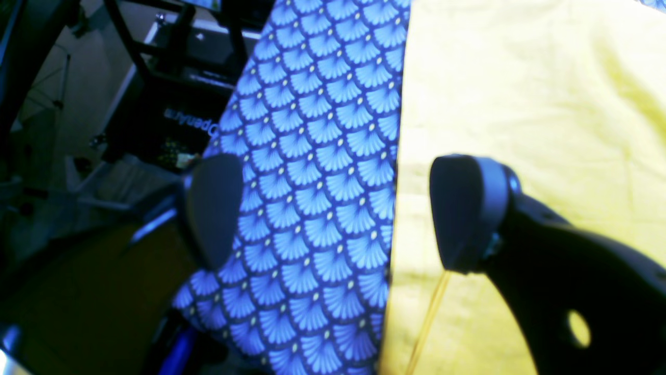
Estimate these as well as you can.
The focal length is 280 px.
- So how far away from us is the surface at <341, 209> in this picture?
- 22.4 cm.
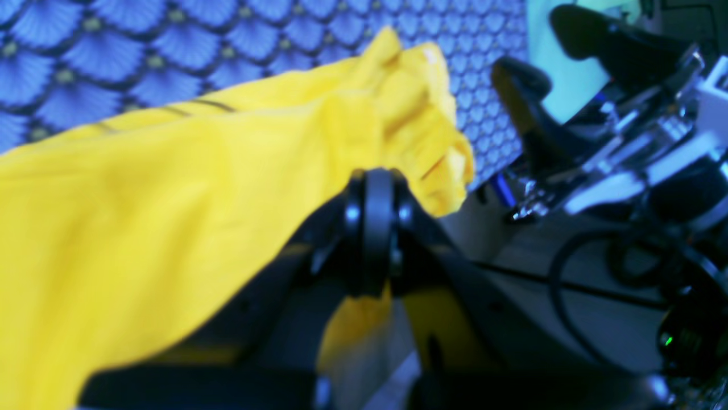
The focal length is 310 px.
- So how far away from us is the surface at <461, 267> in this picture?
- 7.5 cm.
